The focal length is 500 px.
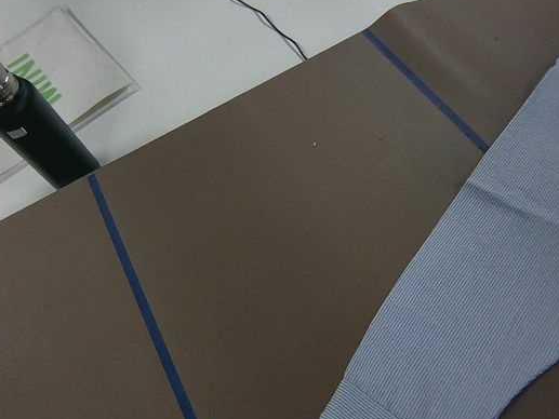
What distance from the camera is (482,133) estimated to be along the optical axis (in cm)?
55.9

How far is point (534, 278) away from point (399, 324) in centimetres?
13.6

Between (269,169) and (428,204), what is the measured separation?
0.595 feet

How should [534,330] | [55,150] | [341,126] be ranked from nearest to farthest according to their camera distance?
[534,330] → [341,126] → [55,150]

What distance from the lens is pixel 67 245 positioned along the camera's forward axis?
22.55 inches

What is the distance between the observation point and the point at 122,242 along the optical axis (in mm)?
563

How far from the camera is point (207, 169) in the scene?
0.594 m

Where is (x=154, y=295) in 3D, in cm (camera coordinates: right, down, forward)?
(-13.0, 8.9, 52.8)

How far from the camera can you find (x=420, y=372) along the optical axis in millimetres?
450

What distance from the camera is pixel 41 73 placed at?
2.863ft

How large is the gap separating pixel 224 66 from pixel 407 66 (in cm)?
32.2

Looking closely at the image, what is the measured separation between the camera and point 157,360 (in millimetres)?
494

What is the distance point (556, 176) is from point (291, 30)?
0.491 meters

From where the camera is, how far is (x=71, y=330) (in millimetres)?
523

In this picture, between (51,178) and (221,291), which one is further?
(51,178)

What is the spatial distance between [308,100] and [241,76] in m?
0.222

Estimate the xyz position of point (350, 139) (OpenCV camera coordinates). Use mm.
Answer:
(83, -81, 583)

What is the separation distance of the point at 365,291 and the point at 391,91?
256mm

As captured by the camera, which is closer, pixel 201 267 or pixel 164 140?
pixel 201 267

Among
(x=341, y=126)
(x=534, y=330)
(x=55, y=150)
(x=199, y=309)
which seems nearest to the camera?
(x=534, y=330)

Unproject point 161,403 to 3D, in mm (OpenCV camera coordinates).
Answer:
(-110, 180, 474)

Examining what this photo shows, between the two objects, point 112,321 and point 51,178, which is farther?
point 51,178

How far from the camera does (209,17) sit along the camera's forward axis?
88.2 centimetres
